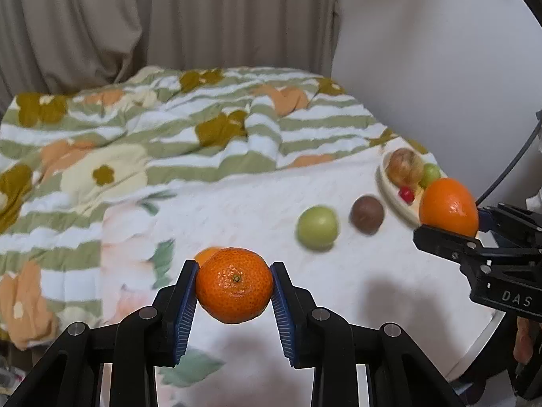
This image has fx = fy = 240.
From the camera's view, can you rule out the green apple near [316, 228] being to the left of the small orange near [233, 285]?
yes

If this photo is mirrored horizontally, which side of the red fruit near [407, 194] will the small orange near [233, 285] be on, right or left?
right

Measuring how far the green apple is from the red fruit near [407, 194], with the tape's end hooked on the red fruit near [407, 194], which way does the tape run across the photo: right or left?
left

